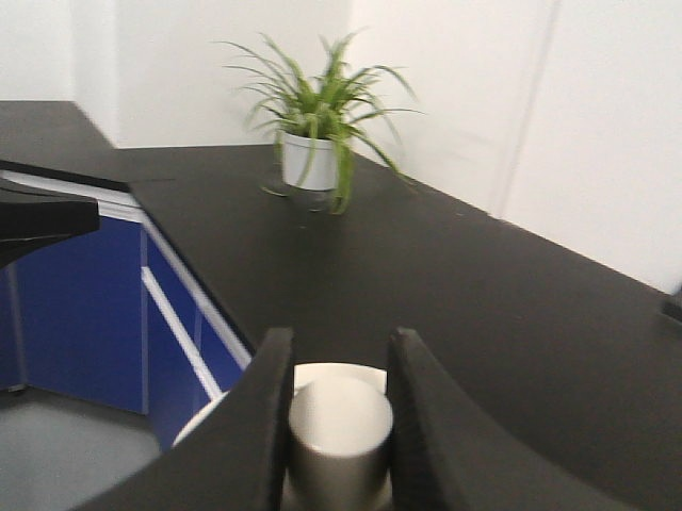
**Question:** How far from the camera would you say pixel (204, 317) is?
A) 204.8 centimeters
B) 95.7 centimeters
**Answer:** B)

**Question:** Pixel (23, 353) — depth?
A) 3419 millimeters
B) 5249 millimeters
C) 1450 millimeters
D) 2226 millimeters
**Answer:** C)

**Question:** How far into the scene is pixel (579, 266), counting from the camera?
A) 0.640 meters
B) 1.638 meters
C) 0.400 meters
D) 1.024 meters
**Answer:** D)

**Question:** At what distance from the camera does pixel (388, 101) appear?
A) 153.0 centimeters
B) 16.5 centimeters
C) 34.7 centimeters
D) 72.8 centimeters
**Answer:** A)

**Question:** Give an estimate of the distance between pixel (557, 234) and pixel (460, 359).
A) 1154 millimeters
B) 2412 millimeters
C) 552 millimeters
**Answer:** C)

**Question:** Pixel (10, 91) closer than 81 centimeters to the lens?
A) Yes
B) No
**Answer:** B)

